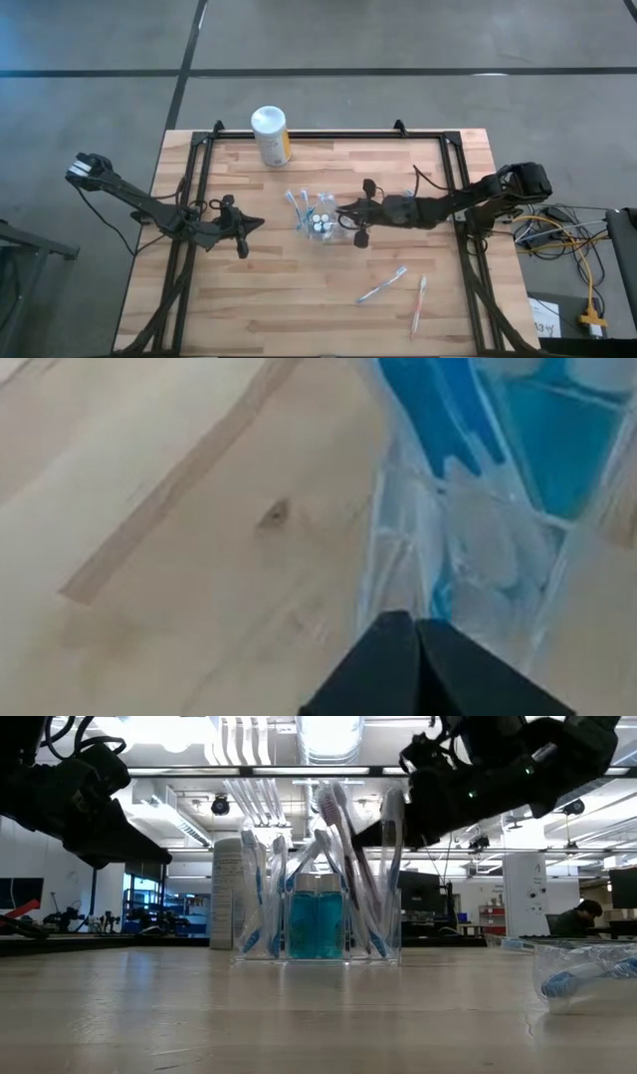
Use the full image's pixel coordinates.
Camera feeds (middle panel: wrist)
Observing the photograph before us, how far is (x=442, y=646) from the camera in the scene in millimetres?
95

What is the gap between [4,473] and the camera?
12.17 inches

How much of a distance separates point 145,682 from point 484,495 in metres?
0.116

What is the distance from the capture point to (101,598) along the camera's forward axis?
267 mm

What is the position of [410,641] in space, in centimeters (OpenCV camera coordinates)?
(1.1, 1.3, 9.7)

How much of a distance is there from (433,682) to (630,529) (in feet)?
0.795

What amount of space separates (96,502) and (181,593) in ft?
0.189

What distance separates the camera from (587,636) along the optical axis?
0.264 m

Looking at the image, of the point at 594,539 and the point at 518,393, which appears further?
the point at 594,539

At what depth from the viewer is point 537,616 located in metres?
0.265

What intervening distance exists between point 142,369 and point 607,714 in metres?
0.249

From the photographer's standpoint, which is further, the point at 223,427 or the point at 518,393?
the point at 223,427

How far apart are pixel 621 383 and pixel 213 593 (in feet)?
0.481

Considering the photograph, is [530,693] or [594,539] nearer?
[530,693]

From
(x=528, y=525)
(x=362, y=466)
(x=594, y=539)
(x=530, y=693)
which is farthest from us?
(x=362, y=466)

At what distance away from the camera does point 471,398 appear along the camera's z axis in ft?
0.723

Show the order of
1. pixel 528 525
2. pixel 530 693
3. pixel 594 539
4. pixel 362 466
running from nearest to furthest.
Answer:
pixel 530 693 → pixel 528 525 → pixel 594 539 → pixel 362 466

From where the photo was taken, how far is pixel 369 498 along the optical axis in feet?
1.019

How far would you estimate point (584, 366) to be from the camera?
23.0cm

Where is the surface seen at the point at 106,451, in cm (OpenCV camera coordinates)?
(-8.6, -3.5, 32.2)

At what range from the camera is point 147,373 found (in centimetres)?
36.3

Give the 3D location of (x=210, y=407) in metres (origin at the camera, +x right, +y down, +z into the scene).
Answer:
(-0.047, -0.057, 0.347)
